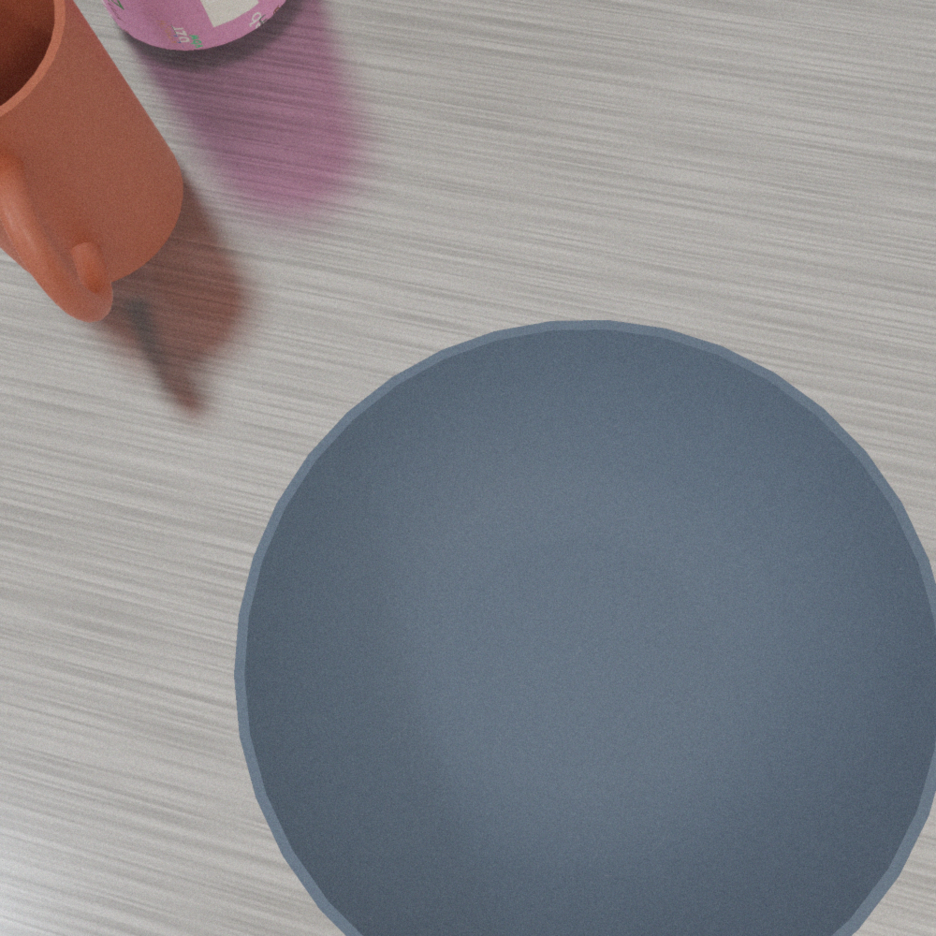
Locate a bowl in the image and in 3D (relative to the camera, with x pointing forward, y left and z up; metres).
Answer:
(590,650), at (0.338, -0.038, -0.057)

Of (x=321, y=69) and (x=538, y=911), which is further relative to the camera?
(x=321, y=69)

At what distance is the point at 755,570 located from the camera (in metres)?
0.333

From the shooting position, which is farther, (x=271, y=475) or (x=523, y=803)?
(x=271, y=475)

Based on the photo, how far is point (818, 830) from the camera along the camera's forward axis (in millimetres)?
298

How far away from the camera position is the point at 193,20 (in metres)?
0.393

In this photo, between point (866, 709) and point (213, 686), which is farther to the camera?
point (213, 686)

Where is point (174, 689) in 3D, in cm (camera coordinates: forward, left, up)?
(35.1, 9.5, -7.1)

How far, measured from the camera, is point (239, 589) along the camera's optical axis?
358mm

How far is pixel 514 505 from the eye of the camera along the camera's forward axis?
13.78 inches

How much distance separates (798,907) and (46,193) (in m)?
0.299

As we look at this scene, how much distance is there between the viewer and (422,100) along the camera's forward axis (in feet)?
1.314

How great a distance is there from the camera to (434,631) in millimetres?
343

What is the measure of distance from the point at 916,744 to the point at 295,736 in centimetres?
16.9

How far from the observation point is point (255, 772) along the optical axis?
11.57 inches

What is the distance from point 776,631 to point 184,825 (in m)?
0.192

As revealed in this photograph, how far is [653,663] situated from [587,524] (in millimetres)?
48

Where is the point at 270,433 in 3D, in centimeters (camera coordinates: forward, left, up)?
(37.1, 6.7, 1.2)
